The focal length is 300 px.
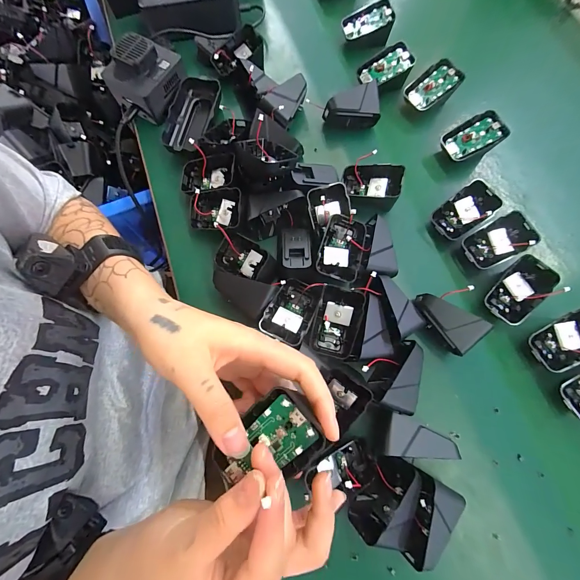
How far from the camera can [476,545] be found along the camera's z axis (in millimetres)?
274

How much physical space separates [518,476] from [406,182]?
1.081 feet

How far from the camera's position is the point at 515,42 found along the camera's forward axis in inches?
23.39

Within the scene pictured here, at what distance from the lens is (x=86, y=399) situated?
0.25 meters

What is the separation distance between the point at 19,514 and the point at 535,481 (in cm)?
41.1

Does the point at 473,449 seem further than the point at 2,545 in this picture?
Yes

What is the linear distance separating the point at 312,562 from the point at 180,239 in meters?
0.32

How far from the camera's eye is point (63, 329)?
0.742 feet

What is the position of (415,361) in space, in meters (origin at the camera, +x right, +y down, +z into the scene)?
(0.116, 0.066, 0.279)

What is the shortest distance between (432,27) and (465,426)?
2.796 ft

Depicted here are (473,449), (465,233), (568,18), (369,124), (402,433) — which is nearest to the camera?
(402,433)

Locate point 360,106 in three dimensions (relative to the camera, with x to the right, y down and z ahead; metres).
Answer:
(0.084, -0.219, 0.360)

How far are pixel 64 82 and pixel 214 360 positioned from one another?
0.46m

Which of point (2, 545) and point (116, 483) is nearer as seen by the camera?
point (2, 545)

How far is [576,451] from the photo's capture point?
0.29 meters

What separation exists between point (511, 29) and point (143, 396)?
35.03 inches

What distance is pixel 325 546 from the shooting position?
0.18 m

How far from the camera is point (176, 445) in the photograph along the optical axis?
13.74 inches

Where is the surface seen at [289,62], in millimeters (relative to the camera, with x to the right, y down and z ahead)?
(-1, -333, 442)

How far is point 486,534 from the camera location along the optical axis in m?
0.28

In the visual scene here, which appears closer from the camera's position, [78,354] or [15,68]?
[78,354]

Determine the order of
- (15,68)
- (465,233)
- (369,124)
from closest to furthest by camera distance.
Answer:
(465,233)
(369,124)
(15,68)

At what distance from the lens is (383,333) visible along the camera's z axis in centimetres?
29.3
